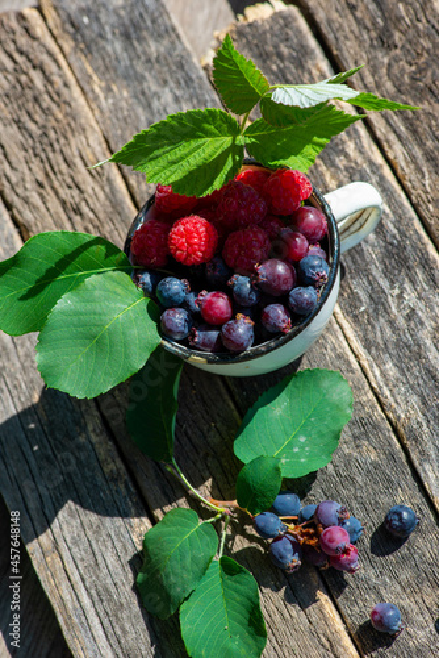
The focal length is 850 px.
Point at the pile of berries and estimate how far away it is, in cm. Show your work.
Pixel: (233, 259)
Edges: (146, 294), (325, 220)
Apparent size = √((325 − 146)² + (294 − 220)²) = 194 px
Real size ≈ 7.4 cm
Depth = focal length × real size / apparent size = 850 × 7.4 / 194 = 32.4 cm
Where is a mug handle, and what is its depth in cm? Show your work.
Pixel: (355, 212)
Edges: (346, 250), (359, 182)
Apparent size = √((359 − 346)² + (250 − 182)²) = 69 px
Real size ≈ 2.9 cm
Depth = focal length × real size / apparent size = 850 × 2.9 / 69 = 35.7 cm
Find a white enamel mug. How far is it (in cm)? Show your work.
Pixel: (291, 345)
Edges: (217, 374), (377, 192)
Apparent size = √((377 − 217)² + (374 − 192)²) = 242 px
Real size ≈ 9.9 cm
Depth = focal length × real size / apparent size = 850 × 9.9 / 242 = 34.8 cm
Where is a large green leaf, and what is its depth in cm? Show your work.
Pixel: (187, 151)
Edges: (96, 165), (242, 145)
Apparent size = √((242 − 96)² + (165 − 145)²) = 147 px
Real size ≈ 5.4 cm
Depth = focal length × real size / apparent size = 850 × 5.4 / 147 = 31.2 cm
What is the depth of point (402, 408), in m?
0.393
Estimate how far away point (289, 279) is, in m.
0.321
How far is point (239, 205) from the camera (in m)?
0.319
